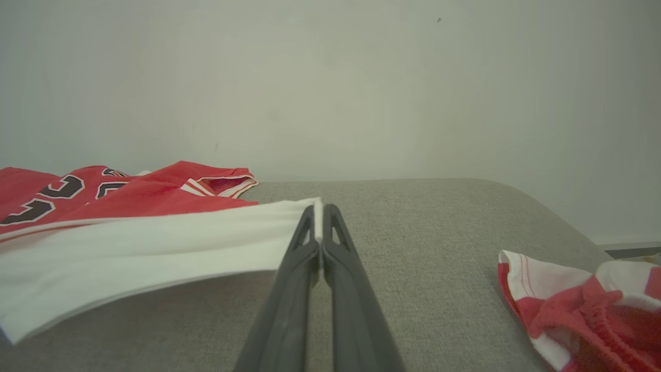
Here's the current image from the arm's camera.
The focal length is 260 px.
> From the camera, how far is the surface at (253, 32)?
~391 millimetres
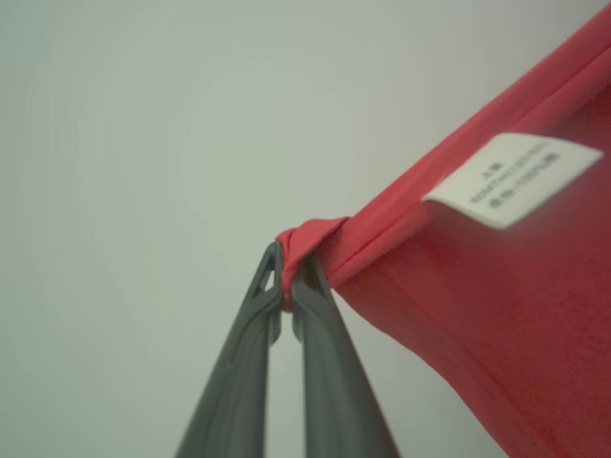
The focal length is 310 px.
> From the camera, how far is the surface at (206, 81)?
~361 millimetres
